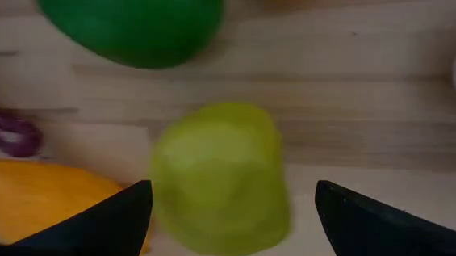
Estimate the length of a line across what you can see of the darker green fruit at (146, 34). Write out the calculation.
True size ~ 6.2 cm
Edges: (64, 34), (215, 34)
Size in the image = 215 - 64 = 151 px
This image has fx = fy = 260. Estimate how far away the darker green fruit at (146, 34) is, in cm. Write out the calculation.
Depth = focal length * true size / size in the image = 260 * 6.2 / 151 = 10.7 cm
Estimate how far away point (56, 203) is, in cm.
14.9
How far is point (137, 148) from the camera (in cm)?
17.8
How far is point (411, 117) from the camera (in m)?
0.139
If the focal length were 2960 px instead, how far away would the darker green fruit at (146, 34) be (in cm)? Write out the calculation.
Depth = focal length * true size / size in the image = 2960 * 6.2 / 151 = 121.5 cm
